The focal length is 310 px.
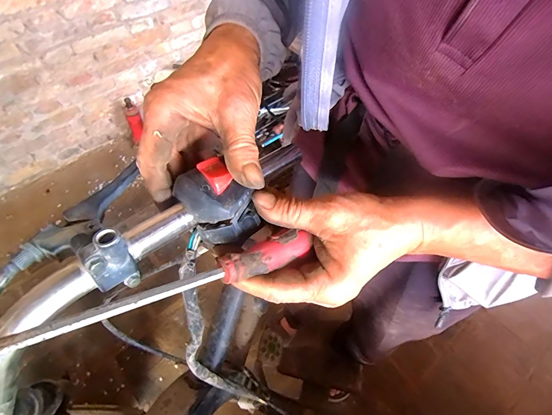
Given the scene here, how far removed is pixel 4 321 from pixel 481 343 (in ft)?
4.524

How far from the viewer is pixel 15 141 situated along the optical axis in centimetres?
138.1

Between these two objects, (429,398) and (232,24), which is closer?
(232,24)

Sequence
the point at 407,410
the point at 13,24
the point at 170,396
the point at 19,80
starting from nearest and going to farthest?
the point at 170,396 < the point at 407,410 < the point at 13,24 < the point at 19,80

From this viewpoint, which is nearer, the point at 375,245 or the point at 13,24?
the point at 375,245

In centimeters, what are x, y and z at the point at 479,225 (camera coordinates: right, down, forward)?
(15.1, 1.3, 22.9)

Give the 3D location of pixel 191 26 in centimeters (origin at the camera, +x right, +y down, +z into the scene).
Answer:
(-44.1, -94.1, 160.5)

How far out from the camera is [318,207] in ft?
0.719

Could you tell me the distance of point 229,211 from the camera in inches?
8.44

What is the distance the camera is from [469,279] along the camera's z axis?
0.349 metres

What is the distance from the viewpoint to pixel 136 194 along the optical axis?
60.93 inches

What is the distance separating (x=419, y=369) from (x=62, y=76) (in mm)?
1840

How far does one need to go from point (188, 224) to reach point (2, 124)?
156.8cm

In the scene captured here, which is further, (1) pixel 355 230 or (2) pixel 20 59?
(2) pixel 20 59

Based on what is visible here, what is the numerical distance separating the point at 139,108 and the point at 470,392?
1829mm

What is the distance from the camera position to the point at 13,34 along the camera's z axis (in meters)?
1.136

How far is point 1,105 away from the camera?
4.102 feet

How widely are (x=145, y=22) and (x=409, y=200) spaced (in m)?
1.633

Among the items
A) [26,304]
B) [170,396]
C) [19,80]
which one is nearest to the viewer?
[26,304]

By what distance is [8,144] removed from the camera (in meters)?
1.367

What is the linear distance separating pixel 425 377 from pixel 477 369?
20.1 centimetres

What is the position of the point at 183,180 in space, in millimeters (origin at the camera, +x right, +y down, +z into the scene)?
(-67, -19, 222)

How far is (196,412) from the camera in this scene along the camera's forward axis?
0.437 meters
